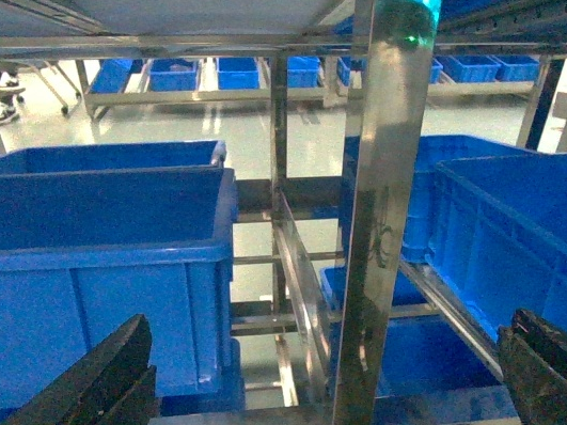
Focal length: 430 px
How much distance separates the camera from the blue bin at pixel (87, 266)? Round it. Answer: 14 inches
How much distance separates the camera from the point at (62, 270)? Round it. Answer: 15 inches
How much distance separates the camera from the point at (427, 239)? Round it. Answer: 27 inches
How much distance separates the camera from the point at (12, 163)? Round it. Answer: 35 inches
